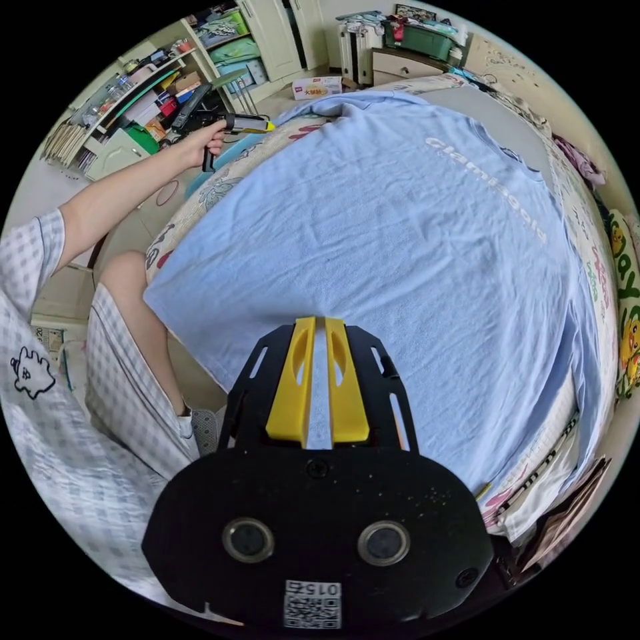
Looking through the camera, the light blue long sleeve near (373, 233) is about 21.0 cm away.
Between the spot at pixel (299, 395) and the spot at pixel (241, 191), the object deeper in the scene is the spot at pixel (241, 191).
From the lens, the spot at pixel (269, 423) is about 6.2 cm away.
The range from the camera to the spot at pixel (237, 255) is 22.1 cm.
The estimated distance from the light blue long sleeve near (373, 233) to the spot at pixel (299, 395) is 21.0 cm.
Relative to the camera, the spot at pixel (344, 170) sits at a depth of 21.9 cm.
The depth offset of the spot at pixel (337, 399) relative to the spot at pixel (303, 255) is -14.4 cm.
